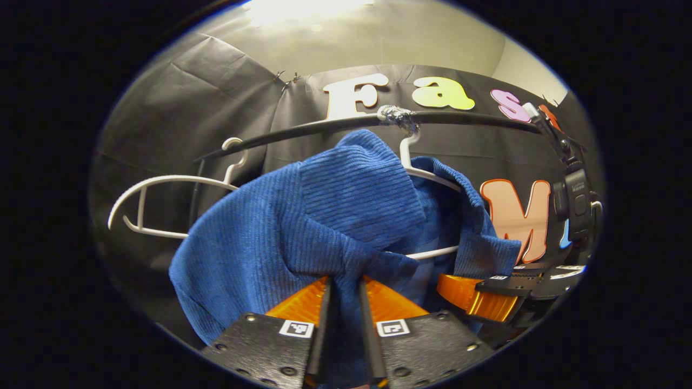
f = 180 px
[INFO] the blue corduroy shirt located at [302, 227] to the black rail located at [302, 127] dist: 148 millimetres
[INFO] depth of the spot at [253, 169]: 521 millimetres
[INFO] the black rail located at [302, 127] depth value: 188 millimetres
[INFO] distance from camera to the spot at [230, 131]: 468 millimetres
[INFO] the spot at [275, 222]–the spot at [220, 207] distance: 43 millimetres
